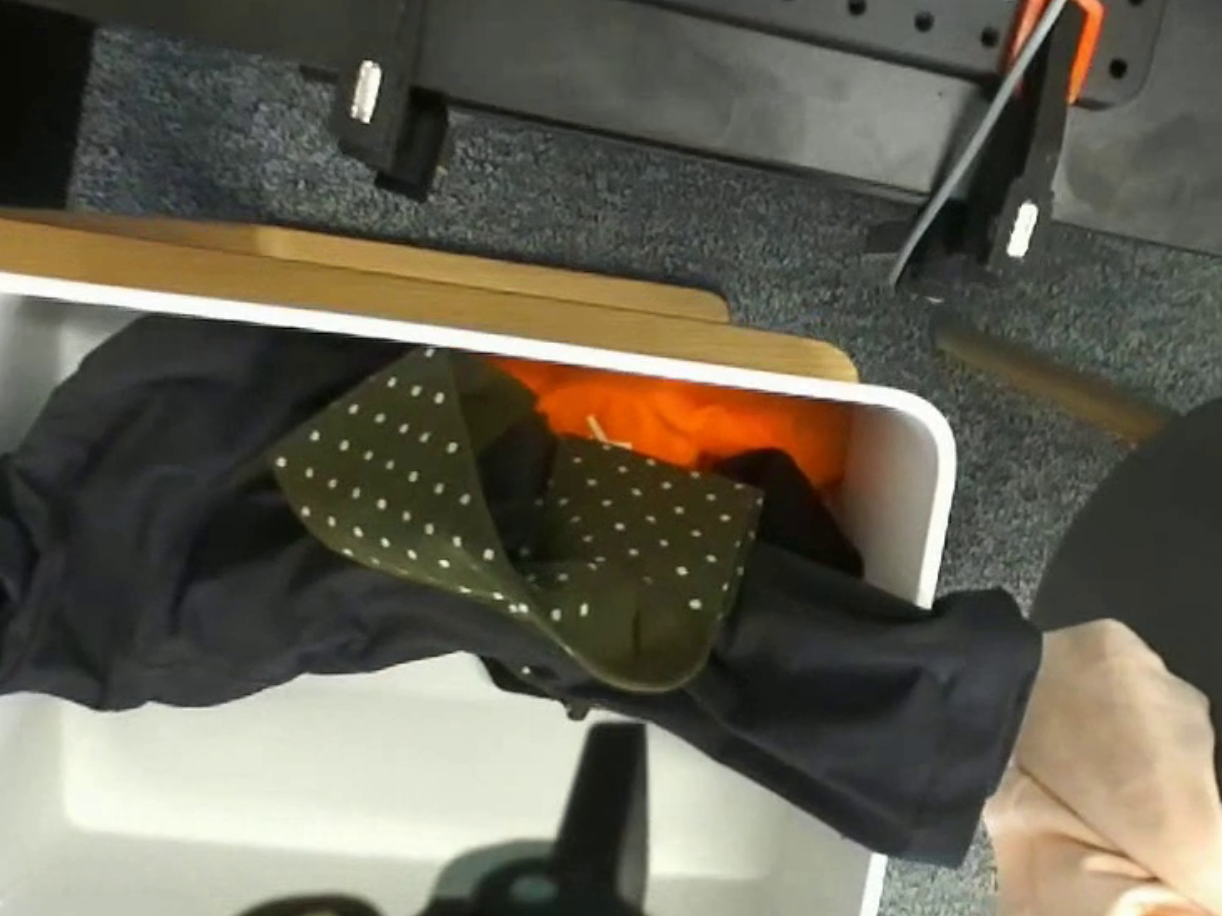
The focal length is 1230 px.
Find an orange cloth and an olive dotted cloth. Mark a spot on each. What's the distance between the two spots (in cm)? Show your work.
Orange cloth: at (701, 413), depth ~ 52.5 cm
Olive dotted cloth: at (395, 467), depth ~ 44.4 cm
Offset across the image ~ 11.2 cm
Depth offset = 52.5 - 44.4 = 8.1 cm
Straight-line distance = sqrt(offset across the image**2 + depth offset**2) = sqrt(11.2**2 + 8.1**2) = 13.8 cm
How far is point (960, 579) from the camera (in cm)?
130.8
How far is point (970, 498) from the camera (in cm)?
127.2
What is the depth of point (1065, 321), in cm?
123.8
